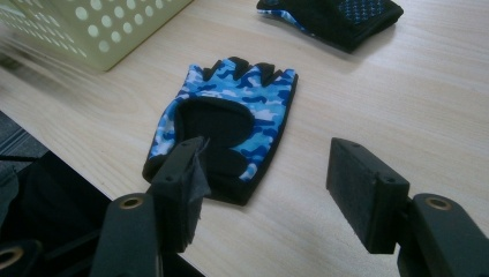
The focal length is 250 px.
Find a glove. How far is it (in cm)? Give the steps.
Location: (230, 106)
Edge pixels: (165, 110), (278, 141)
Size in pixels = √((278 - 165)² + (141 - 110)²) = 117 px
Actual size ≈ 8.0 cm
Depth = focal length · actual size / size in pixels = 250 · 8.0 / 117 = 17.1 cm
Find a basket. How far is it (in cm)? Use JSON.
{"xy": [92, 30], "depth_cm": 21.2}
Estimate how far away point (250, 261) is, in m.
0.133
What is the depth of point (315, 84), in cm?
19.8
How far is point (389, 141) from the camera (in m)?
0.161
